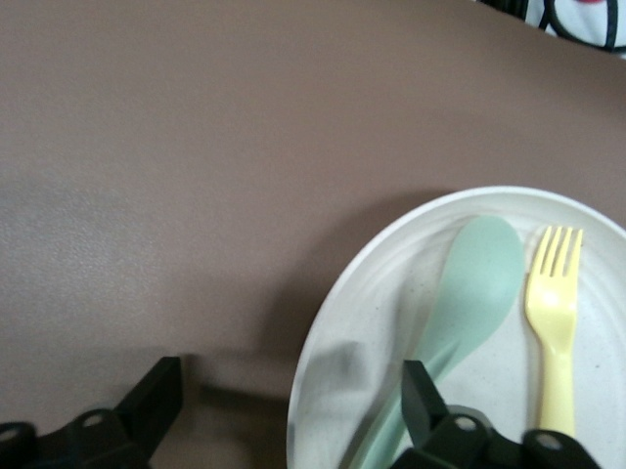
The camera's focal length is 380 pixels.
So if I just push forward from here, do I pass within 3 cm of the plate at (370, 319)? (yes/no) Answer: No.
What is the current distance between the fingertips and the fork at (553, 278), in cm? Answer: ~14 cm.
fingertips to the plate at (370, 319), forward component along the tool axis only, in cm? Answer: ~1 cm.
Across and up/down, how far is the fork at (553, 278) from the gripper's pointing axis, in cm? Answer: 13 cm right; 4 cm up.
